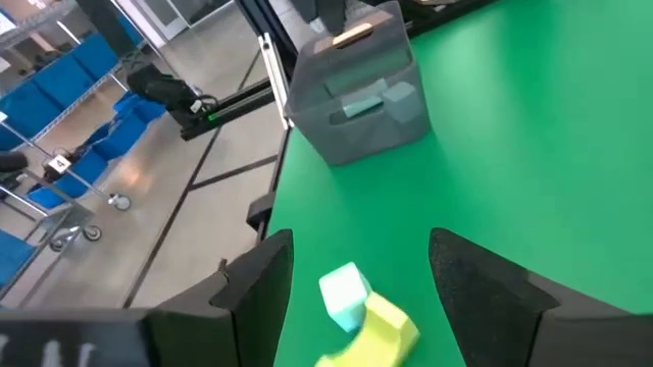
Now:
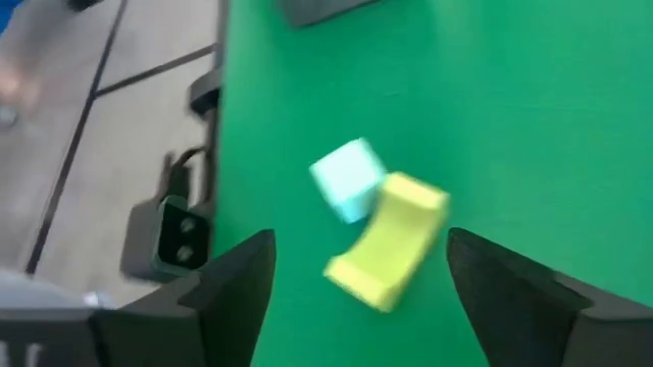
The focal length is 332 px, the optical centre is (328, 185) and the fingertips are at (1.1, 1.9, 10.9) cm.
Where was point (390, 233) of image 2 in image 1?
[371, 346]
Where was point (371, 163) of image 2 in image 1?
[362, 282]
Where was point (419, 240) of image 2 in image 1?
[393, 356]
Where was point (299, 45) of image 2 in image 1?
[331, 179]
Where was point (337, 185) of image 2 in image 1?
[334, 296]
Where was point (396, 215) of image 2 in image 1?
[376, 330]
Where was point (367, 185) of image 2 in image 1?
[358, 300]
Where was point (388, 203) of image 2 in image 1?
[369, 318]
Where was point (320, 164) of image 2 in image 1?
[324, 279]
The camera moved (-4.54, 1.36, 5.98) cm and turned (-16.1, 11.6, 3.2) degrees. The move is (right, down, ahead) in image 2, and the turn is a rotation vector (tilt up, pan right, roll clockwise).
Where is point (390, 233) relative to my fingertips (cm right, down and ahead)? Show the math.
In image 1: (371, 346)
Lens distortion: small
Without the rotation = (371, 346) rotated by (16.1, -11.6, -3.2) degrees = (308, 241)
Disparity in x = 308 - 390 = -82 px
Pixels from centre = 308 - 328 = -20 px
Depth = (focal length * move right - pixels from centre * move ahead) / disparity = (332 * (-4.54) - (-20) * 5.98) / (-82) = (-1507.28 - (-119.6)) / (-82) = -1387.68 / (-82) = 16.9 cm
Right of the camera = (x - centre x) * depth / focal length = (390 - 328) * 16.9 / 332 = 3.2 cm
Down from the camera = (y - centre y) * depth / focal length = (233 - 185) * 16.9 / 332 = 2.4 cm
Offset = (right, down, depth) - fingertips = (3.2, 2.4, 16.9) - (1.1, 1.9, 10.9) = (2.1, 0.5, 6.0) cm
Would the fingertips close on that exact spot? no
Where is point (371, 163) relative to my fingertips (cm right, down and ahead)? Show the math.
In image 1: (362, 282)
Lens distortion: small
Without the rotation = (362, 282) rotated by (16.1, -11.6, -3.2) degrees = (297, 186)
Disparity in x = 297 - 371 = -74 px
Pixels from centre = 297 - 328 = -31 px
Depth = (focal length * move right - pixels from centre * move ahead) / disparity = (332 * (-4.54) - (-31) * 5.98) / (-74) = (-1507.28 - (-185.38)) / (-74) = -1321.9 / (-74) = 17.9 cm
Right of the camera = (x - centre x) * depth / focal length = (371 - 328) * 17.9 / 332 = 2.3 cm
Down from the camera = (y - centre y) * depth / focal length = (163 - 185) * 17.9 / 332 = -1.2 cm
Offset = (right, down, depth) - fingertips = (2.3, -1.2, 17.9) - (1.1, 1.9, 10.9) = (1.2, -3.1, 7.0) cm
Would the fingertips close on that exact spot? no
